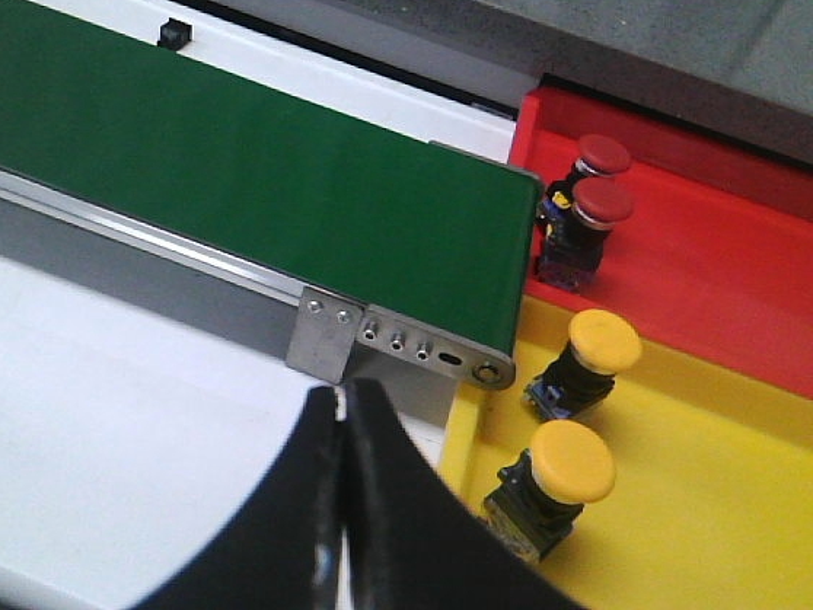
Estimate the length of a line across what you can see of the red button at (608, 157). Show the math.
Real span ≈ 3.5 cm
Endpoints: (586, 135), (621, 170)
Apparent span = √((621 − 586)² + (170 − 135)²) = 49 px
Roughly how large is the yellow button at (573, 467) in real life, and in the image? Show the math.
Real span ≈ 3.5 cm
Endpoints: (568, 420), (577, 503)
Apparent span = √((577 − 568)² + (503 − 420)²) = 83 px
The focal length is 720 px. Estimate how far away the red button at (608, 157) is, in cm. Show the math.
Depth = focal length × real span / apparent span = 720 × 3.5 / 49 = 51.4 cm
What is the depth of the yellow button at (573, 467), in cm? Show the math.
Depth = focal length × real span / apparent span = 720 × 3.5 / 83 = 30.4 cm
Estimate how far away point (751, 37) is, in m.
0.625
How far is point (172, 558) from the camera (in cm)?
32.7
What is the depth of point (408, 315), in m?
0.360
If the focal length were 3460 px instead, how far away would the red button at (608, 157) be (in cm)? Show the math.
Depth = focal length × real span / apparent span = 3460 × 3.5 / 49 = 247.1 cm
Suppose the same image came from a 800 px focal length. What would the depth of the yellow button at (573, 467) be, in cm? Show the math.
Depth = focal length × real span / apparent span = 800 × 3.5 / 83 = 33.7 cm
